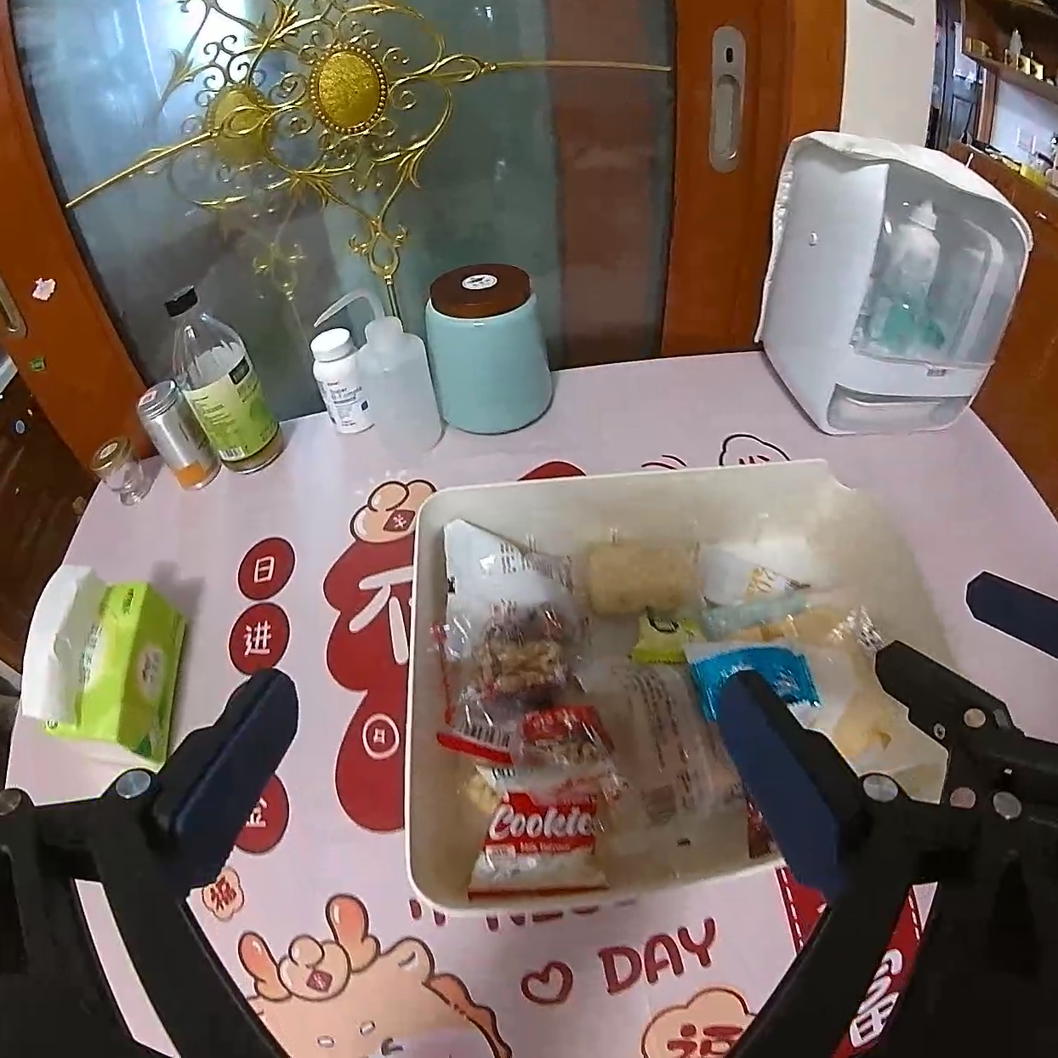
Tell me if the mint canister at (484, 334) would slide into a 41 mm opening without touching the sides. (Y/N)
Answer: N
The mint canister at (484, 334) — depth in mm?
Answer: 406 mm
